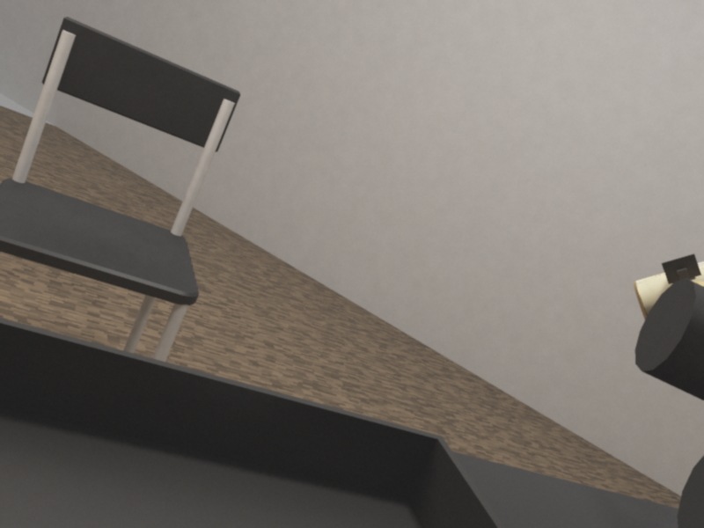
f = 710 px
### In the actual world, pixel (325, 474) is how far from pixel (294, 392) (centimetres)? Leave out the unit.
169.9

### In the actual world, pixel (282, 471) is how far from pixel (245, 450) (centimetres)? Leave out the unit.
4.5

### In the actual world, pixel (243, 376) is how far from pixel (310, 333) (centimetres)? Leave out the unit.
69.0

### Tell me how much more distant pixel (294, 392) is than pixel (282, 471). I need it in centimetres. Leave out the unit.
169.1

